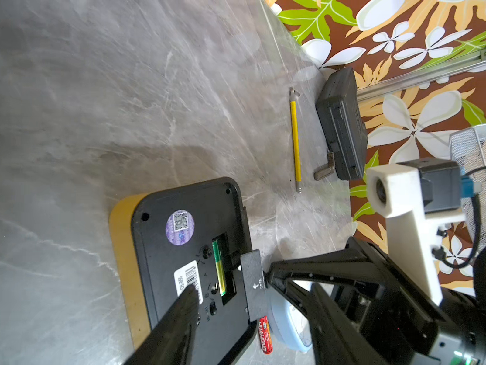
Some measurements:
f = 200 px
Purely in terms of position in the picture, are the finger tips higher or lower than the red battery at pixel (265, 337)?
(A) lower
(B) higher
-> (B) higher
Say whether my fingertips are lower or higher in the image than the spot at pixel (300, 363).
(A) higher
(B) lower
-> (A) higher
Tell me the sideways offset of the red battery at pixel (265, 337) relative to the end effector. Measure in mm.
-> right: 16 millimeters
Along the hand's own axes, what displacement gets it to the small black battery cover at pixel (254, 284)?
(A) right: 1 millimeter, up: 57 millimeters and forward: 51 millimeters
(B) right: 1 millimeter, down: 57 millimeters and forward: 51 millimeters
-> (B) right: 1 millimeter, down: 57 millimeters and forward: 51 millimeters
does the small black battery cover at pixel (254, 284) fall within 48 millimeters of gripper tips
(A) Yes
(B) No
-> (B) No
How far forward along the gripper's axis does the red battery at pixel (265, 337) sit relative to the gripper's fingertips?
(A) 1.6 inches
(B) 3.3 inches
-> (B) 3.3 inches
